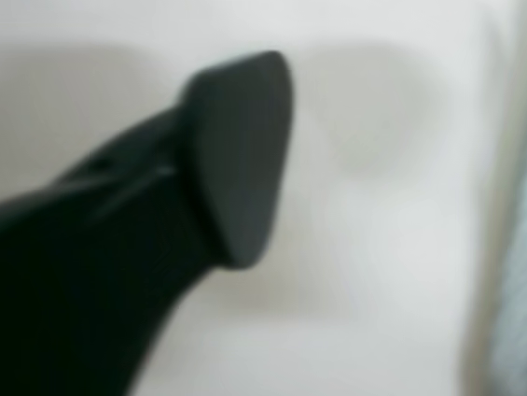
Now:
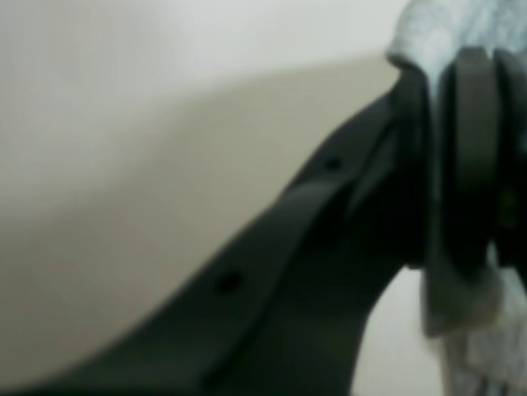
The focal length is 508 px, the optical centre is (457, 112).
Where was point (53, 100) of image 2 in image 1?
out of view
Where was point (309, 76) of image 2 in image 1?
[375, 60]
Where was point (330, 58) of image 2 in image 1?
[408, 40]
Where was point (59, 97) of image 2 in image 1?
out of view
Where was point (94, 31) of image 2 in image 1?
out of view
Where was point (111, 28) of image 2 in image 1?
out of view
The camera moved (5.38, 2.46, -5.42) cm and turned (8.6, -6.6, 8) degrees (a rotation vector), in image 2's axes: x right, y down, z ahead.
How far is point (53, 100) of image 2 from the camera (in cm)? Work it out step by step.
In image 1: out of view, so can't triangulate
Depth ≈ 22.4 cm
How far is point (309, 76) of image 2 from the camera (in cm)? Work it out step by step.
In image 1: (375, 60)
Lens distortion: small
Without the rotation = (375, 60) rotated by (-8.6, 6.6, -8) degrees = (433, 144)
Disparity in x = 433 − 309 = 124 px
Pixels from centre = 433 − 457 = -24 px
Depth = (focal length × move right − pixels from centre × move ahead) ÷ disparity = (508 × 5.38 − (-24) × (-5.42)) ÷ 124 = (2733.04 − 130.08) ÷ 124 = 2602.96 ÷ 124 = 21.0 cm
